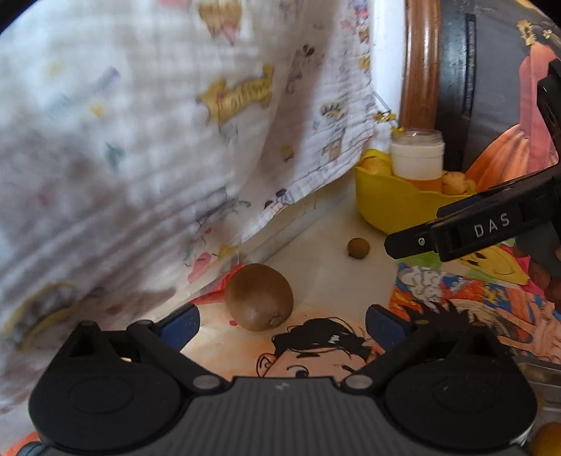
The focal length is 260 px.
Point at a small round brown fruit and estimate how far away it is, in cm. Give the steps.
Pixel: (358, 248)
Endpoints: (346, 248), (370, 248)
Apparent size = 370 - 346 = 24 px
Real size: about 3.1 cm
Depth = focal length * real size / apparent size = 260 * 3.1 / 24 = 33.6 cm
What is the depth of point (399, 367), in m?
0.065
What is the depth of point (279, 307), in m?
0.205
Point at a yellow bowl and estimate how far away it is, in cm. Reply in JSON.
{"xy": [393, 207], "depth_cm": 32.6}
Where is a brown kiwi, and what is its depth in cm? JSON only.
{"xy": [258, 296], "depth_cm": 20.3}
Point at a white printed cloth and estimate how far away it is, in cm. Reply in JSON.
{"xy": [158, 140], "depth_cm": 8.6}
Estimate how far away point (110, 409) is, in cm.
3.9
